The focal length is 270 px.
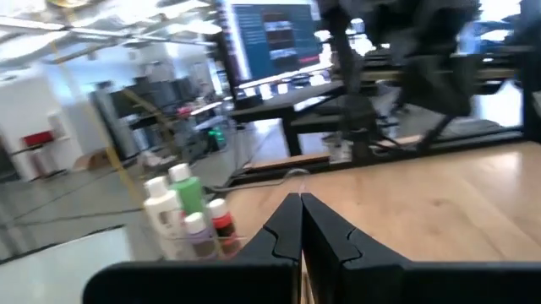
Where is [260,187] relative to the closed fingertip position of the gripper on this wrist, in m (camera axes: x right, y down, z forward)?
(-0.042, 0.070, 0.625)

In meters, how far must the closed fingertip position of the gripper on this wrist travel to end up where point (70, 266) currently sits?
0.170

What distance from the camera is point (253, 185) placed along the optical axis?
29.84 inches

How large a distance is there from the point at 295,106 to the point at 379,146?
0.558 m

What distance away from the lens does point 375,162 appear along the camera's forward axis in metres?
0.689

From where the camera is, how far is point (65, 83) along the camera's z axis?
193.02 inches

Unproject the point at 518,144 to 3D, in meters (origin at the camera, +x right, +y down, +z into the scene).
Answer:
(0.538, -0.022, 0.593)

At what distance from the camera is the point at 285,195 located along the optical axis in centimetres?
65.0

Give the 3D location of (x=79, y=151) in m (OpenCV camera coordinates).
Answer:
(-3.651, -0.059, 5.113)

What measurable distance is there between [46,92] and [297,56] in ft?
17.826

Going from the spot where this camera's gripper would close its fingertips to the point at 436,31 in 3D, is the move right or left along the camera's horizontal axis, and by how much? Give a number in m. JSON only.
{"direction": "right", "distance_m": 0.181}

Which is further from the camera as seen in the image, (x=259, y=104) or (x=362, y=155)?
(x=259, y=104)

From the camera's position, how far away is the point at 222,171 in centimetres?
366.1

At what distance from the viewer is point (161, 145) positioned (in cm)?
459.6

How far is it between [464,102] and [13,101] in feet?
21.619

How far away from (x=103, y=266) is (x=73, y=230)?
135.66 inches

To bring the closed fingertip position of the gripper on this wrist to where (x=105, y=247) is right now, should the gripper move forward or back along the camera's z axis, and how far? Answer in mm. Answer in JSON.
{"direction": "forward", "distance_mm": 91}

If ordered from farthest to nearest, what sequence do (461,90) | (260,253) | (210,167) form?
(210,167)
(461,90)
(260,253)

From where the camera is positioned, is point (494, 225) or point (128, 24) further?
point (128, 24)

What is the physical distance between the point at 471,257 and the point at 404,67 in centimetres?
25.1

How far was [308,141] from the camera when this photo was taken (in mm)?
1186

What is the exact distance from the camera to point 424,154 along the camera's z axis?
25.98 inches

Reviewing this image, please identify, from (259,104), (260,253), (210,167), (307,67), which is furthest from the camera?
(210,167)

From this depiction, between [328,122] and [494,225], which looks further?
[328,122]

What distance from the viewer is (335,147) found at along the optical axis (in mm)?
818

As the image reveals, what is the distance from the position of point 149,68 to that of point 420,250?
5.588 meters

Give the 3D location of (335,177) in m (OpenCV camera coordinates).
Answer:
(0.154, 0.057, 0.675)
